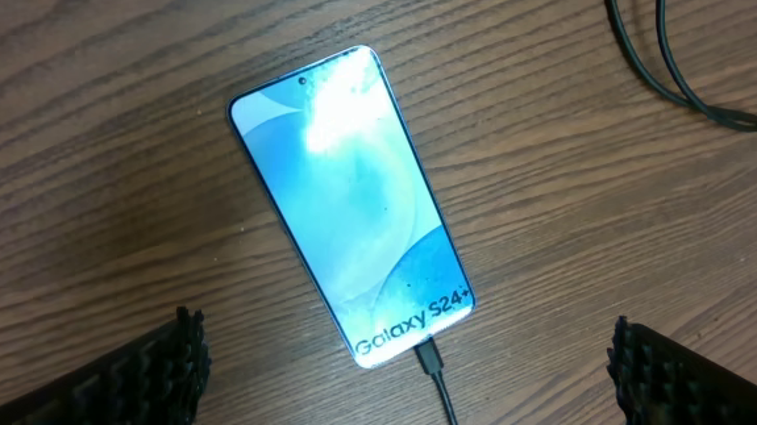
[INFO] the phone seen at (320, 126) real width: 7.3 centimeters
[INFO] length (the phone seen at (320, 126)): 15.5 centimeters
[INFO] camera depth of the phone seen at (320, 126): 20.3 centimeters
